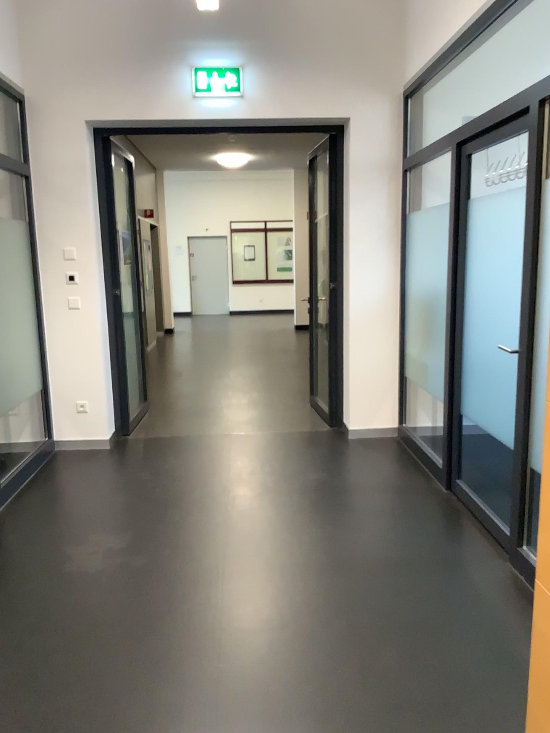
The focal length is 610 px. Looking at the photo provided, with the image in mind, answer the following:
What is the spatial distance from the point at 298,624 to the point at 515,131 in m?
2.38

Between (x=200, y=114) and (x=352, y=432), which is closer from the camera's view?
(x=200, y=114)

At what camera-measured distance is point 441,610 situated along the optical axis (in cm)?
253

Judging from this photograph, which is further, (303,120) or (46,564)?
(303,120)

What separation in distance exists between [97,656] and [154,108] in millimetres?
3630

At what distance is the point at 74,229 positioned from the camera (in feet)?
14.8

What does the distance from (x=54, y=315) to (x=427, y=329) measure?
2832 mm

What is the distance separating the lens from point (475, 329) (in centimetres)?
357

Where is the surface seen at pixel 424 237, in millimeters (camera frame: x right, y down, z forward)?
(1112, -953, 4621)

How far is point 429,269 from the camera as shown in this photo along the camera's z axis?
4.61 m

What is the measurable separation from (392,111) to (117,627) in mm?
3915

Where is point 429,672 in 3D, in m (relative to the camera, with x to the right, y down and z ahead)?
(0.54, 1.09, 2.16)

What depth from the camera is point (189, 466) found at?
4.29 m

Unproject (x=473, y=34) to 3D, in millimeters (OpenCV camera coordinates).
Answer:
(1037, -1742, 3242)

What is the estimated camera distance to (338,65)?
437cm

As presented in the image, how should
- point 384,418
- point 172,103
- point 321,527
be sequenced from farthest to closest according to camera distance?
1. point 384,418
2. point 172,103
3. point 321,527

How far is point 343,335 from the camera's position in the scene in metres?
4.68

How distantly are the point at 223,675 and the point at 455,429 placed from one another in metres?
2.09

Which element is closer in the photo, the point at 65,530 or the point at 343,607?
the point at 343,607

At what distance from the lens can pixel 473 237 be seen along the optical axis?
11.5ft

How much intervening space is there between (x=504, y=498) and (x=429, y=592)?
607 millimetres

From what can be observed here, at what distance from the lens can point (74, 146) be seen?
14.5ft

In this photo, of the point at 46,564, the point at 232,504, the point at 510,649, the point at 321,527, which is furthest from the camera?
the point at 232,504
